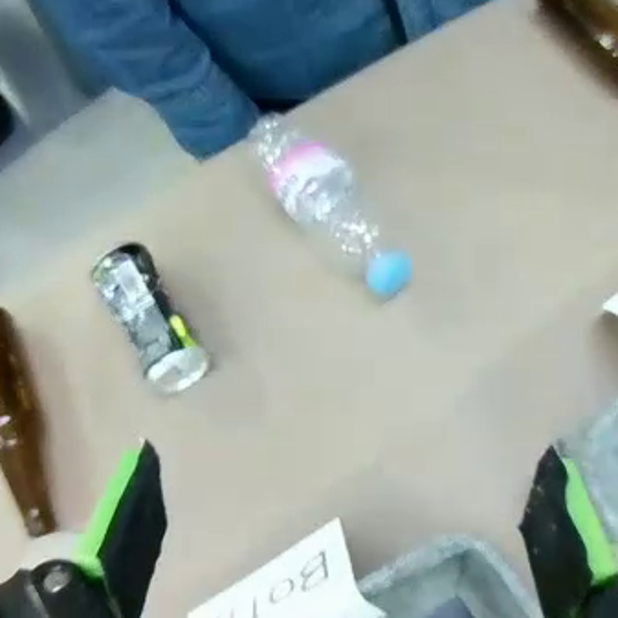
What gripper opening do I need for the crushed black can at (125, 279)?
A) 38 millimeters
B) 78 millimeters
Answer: A
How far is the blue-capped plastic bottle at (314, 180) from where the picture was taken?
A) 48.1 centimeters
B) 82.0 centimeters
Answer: A
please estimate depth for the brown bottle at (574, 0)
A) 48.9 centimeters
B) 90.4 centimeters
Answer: A
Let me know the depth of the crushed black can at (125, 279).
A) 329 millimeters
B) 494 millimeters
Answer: B
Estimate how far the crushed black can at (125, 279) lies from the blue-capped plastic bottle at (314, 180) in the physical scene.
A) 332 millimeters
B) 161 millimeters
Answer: B
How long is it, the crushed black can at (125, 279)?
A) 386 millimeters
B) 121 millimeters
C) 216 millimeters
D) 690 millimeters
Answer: B
